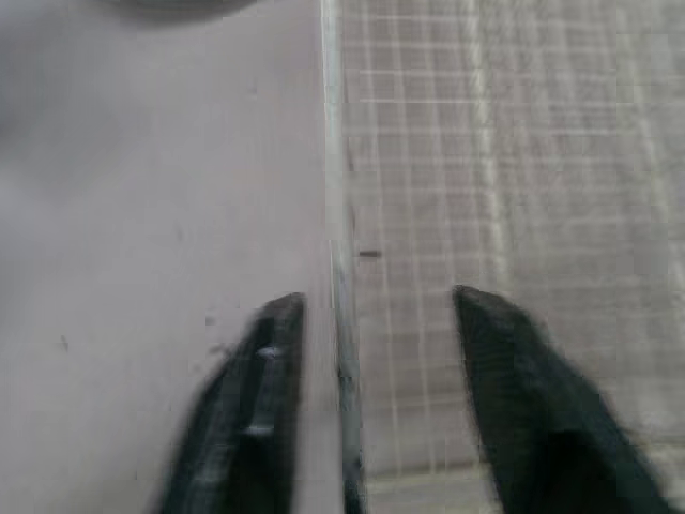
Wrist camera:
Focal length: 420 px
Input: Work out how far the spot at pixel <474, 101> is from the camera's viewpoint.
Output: I'd estimate 0.191 m.
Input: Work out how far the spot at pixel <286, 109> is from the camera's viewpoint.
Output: I'd estimate 0.185 m.
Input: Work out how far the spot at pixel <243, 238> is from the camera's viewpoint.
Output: I'd estimate 0.173 m.
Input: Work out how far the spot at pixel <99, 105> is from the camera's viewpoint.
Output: I'd estimate 0.179 m.
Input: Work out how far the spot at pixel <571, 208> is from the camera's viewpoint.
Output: I'd estimate 0.185 m.
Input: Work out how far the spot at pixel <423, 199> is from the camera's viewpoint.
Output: I'd estimate 0.182 m.
